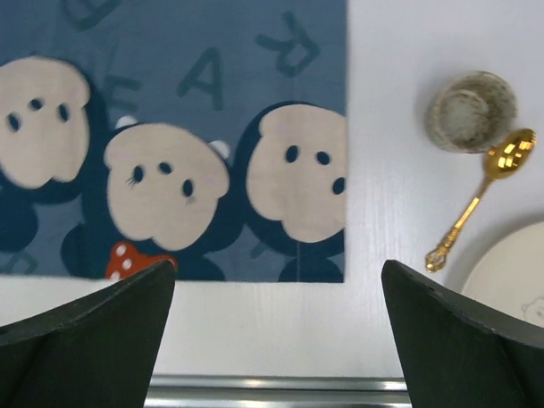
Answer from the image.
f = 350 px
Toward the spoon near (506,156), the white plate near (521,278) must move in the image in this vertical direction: up.
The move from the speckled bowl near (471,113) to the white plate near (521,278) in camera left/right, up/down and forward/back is 6 centimetres to the right, 17 centimetres down and 1 centimetre forward.
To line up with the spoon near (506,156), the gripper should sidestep right.
